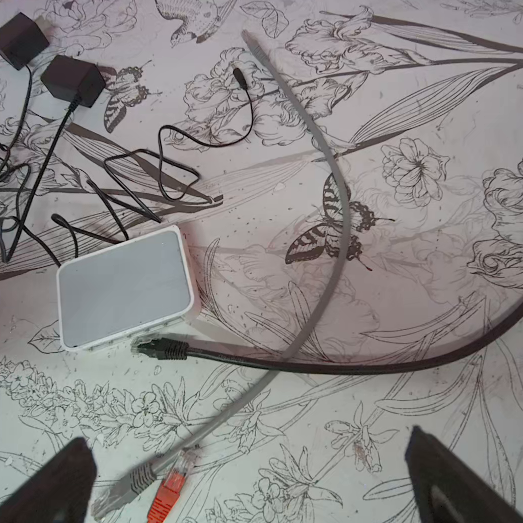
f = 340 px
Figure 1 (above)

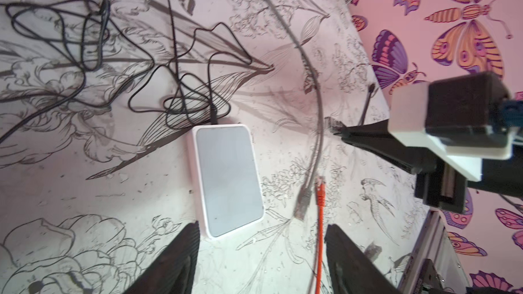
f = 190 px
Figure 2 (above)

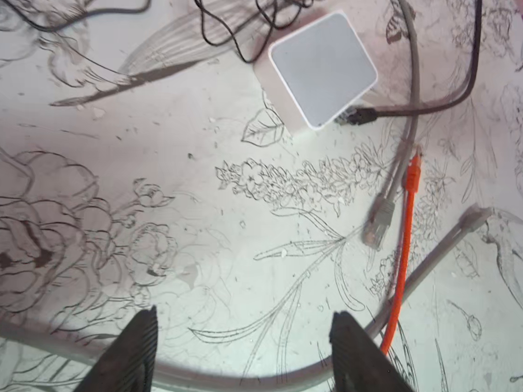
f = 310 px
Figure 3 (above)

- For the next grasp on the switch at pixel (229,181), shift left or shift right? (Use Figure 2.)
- Left
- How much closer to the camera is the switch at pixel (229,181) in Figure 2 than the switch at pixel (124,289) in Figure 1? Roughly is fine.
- 58 mm
